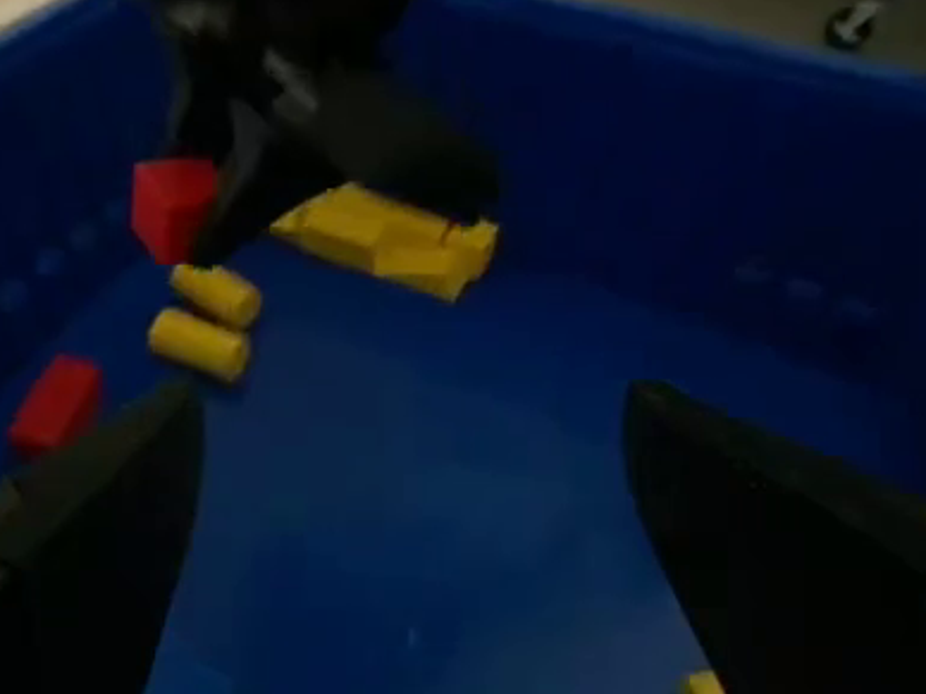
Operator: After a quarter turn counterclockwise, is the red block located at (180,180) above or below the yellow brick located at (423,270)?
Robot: Below
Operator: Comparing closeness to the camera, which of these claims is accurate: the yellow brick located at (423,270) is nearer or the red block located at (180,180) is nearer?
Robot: The red block is nearer
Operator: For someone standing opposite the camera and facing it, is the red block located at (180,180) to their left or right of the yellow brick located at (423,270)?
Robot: Right
